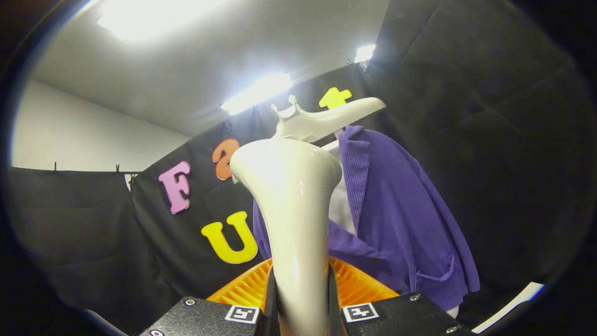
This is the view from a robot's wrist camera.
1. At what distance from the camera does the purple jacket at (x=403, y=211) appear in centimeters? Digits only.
27.2
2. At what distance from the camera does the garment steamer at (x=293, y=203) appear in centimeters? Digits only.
10.6
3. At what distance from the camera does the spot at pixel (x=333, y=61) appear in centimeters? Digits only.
234.2
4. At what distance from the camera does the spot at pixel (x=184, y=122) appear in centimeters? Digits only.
231.8
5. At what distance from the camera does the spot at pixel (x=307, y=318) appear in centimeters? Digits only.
7.9
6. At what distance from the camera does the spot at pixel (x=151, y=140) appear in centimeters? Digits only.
182.0
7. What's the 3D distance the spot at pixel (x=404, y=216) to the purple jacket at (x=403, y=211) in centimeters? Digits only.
1.0
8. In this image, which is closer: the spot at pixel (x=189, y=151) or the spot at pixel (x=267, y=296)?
spot at pixel (x=267, y=296)
